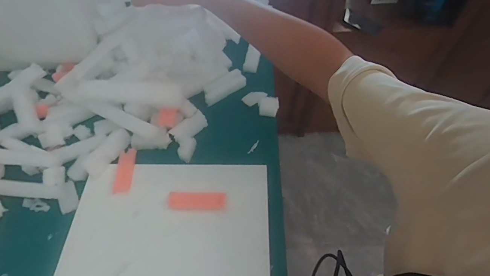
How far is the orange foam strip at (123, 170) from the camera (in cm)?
50.2
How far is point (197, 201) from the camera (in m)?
0.467
